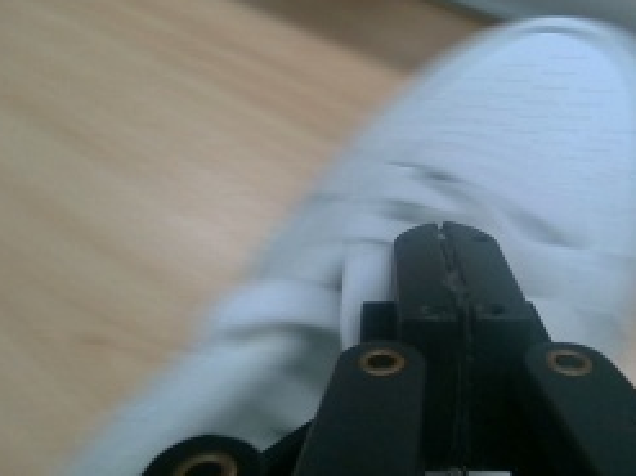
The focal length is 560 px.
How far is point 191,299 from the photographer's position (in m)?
0.205

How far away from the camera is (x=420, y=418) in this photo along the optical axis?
2.44 inches

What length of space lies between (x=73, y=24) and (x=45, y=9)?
0.069 ft

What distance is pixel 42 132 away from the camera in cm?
25.2

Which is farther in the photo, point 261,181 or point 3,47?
point 3,47

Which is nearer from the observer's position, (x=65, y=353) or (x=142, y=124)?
(x=65, y=353)

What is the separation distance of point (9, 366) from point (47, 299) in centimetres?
2.5

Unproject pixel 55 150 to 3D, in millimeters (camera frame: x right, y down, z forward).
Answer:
(-107, -36, 247)

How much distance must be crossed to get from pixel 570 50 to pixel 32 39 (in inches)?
9.59

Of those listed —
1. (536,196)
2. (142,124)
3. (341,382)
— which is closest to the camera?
(341,382)

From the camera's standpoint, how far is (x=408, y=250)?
0.361ft

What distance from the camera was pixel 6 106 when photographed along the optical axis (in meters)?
0.262

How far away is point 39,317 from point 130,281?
3.3 cm

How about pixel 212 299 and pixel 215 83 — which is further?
pixel 215 83

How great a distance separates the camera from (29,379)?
201mm

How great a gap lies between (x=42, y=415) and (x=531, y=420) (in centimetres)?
17.6

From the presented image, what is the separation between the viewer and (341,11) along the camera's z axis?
0.259 m

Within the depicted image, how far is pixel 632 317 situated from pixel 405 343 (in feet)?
0.434

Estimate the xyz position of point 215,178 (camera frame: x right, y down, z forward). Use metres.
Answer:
(-0.039, -0.023, 0.228)

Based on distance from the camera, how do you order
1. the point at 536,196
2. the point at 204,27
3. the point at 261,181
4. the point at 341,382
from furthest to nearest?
the point at 204,27 → the point at 261,181 → the point at 536,196 → the point at 341,382

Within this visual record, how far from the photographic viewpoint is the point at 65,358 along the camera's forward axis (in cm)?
20.2

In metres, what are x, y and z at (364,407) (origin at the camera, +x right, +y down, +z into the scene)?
(0.006, 0.020, 0.065)

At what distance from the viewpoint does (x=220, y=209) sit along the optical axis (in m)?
0.220
